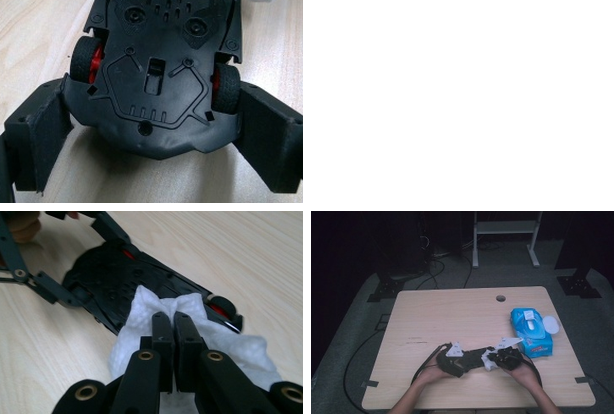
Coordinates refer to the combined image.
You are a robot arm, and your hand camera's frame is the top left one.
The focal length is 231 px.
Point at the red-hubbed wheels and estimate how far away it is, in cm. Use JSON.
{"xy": [87, 58], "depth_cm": 8.3}
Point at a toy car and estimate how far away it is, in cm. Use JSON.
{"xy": [156, 56], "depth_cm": 8.2}
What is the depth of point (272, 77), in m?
0.120
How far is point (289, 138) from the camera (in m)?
0.063
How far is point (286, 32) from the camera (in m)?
0.134
